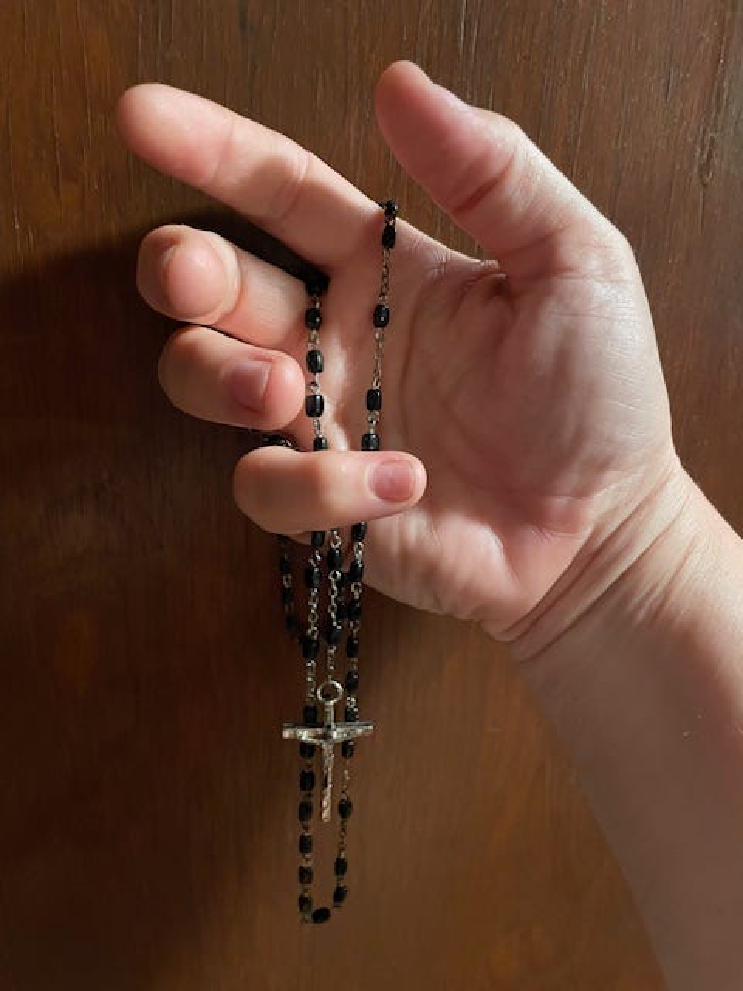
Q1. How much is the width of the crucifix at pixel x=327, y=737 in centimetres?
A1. 2.1

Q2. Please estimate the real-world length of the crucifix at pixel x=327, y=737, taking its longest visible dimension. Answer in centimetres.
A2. 3.4

